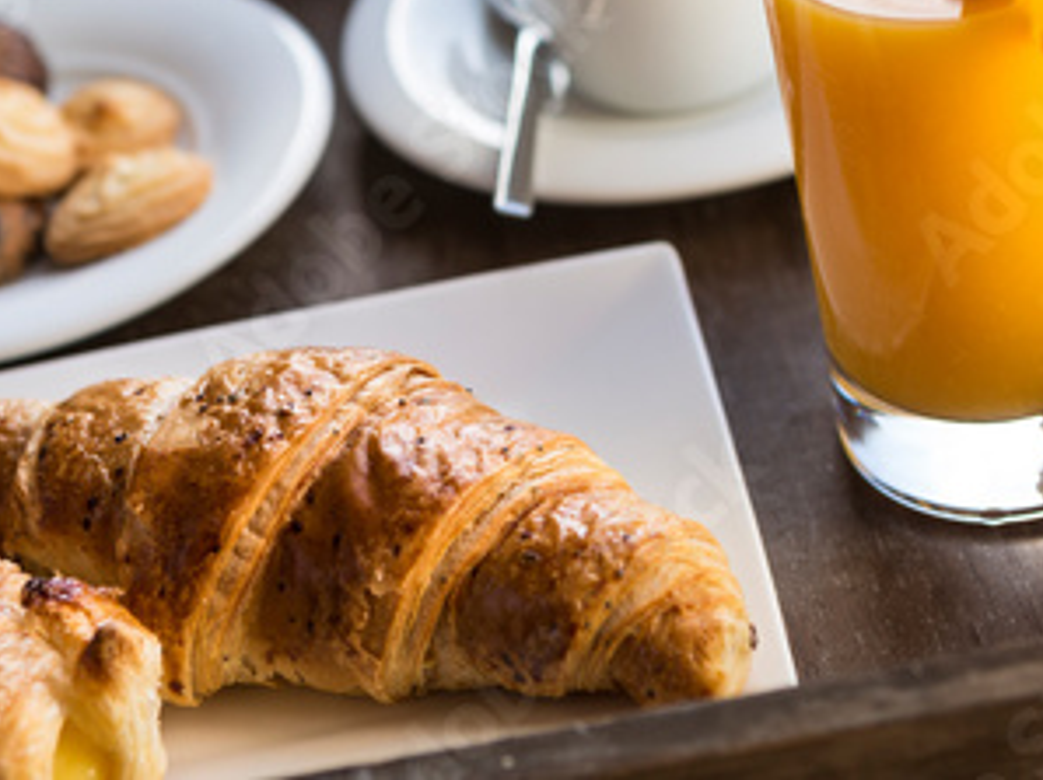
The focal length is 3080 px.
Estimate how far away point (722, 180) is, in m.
0.620
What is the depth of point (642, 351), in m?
0.577
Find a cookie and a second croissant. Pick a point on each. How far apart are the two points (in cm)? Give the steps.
Cookie: at (127, 204), depth ~ 63.9 cm
Second croissant: at (348, 533), depth ~ 51.4 cm
Gap in the image plane ~ 7.4 cm
Depth gap = 63.9 - 51.4 = 12.5 cm
Distance = sqrt(gap in the image plane**2 + depth gap**2) = sqrt(7.4**2 + 12.5**2) = 14.5 cm
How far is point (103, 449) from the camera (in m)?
0.541
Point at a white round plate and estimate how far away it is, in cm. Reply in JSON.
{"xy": [47, 306], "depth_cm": 61.7}
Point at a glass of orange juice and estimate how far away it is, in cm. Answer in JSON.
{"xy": [971, 89], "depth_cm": 49.5}
